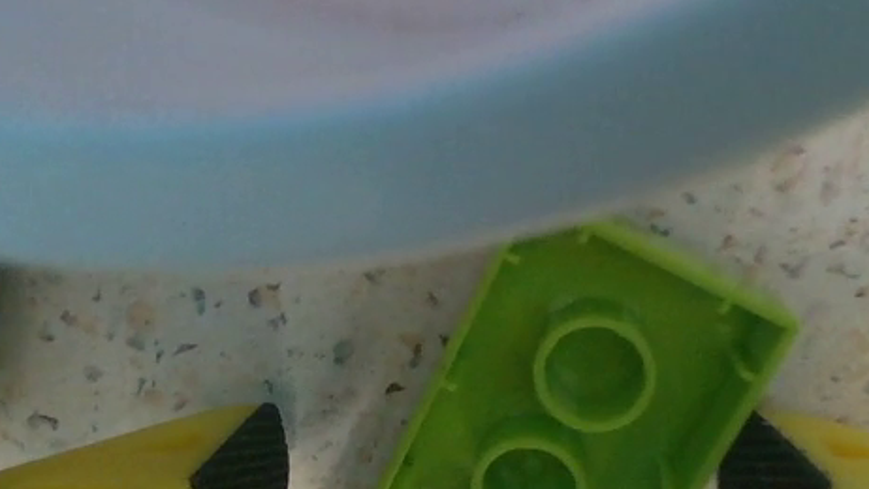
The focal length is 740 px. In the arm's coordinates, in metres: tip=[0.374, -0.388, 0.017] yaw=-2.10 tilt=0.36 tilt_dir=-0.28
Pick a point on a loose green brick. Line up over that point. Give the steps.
Loose green brick: pixel (555, 459)
Going straight down, the gripper lands at: (508, 444)
Offset right in the picture ≈ 0.006 m
Offset up in the picture ≈ 0.001 m
Picture right, in the arm's axes = (cos(yaw), sin(yaw)) = (cos(-2.10), sin(-2.10)) = (-0.505, -0.863)
Picture up, in the arm's axes = (-sin(yaw), cos(yaw)) = (0.863, -0.505)
Move = offset right · picture right + offset up · picture up = 0.006 · (-0.505, -0.863) + 0.001 · (0.863, -0.505) = (-0.002, -0.006) m
Goal = tip + move = (0.374, -0.388) + (-0.002, -0.006) = (0.372, -0.394) m
Length of the move = √((-0.002)² + (-0.006)²) = 0.006 m
Lined up before moving (within 0.02 m)? 0.006 < 0.02, so yes
